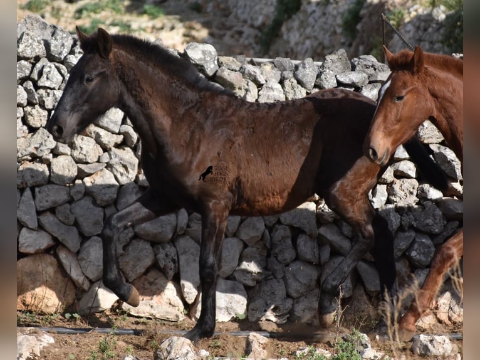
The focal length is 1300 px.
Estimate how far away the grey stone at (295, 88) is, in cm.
1385.2
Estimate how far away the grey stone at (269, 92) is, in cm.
1369.5
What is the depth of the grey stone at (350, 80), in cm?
1385.9
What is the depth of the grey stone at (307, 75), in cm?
1393.0
